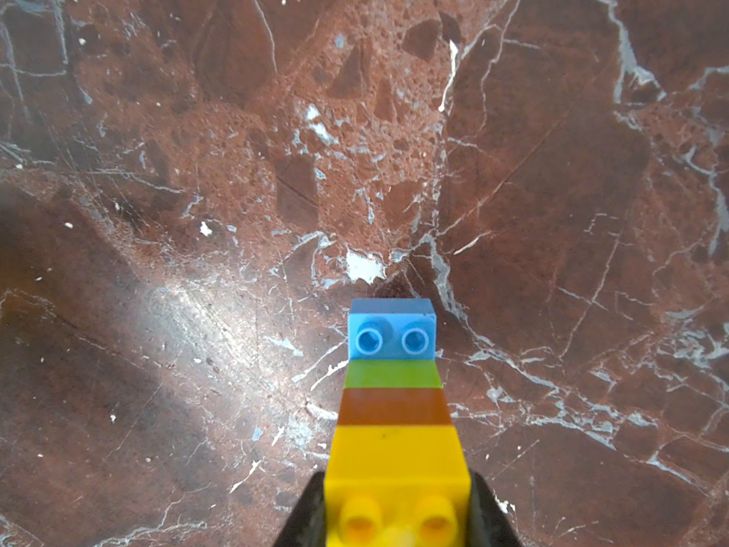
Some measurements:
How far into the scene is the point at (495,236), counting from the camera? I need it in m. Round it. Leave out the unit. 0.18
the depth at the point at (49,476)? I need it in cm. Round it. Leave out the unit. 23
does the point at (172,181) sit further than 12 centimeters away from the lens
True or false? True.
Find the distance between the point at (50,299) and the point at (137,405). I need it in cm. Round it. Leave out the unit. 7
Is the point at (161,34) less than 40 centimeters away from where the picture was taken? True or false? True.
